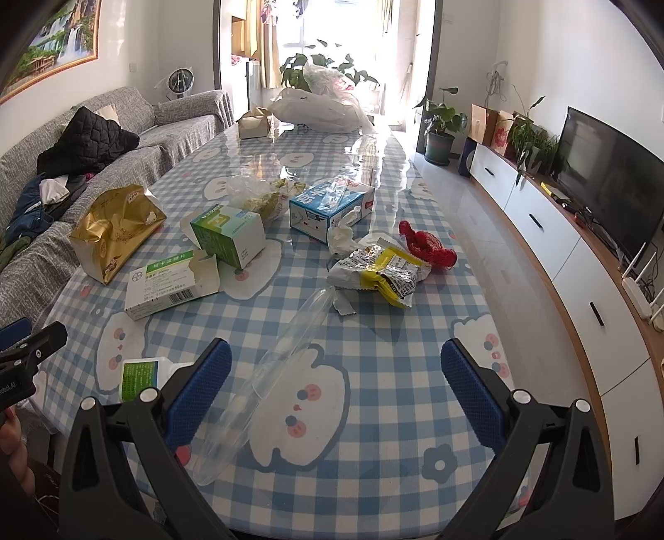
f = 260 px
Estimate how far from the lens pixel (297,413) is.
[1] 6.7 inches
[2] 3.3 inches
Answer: 1
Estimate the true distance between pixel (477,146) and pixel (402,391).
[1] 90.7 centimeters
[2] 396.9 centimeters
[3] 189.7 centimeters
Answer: 3
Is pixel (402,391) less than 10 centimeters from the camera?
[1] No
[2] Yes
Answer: 1
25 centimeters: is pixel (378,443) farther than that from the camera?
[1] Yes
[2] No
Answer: 2
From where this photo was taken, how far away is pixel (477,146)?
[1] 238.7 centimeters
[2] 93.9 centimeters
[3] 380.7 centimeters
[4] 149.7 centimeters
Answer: 4
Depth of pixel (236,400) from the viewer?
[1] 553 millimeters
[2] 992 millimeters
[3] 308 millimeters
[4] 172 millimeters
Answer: 4
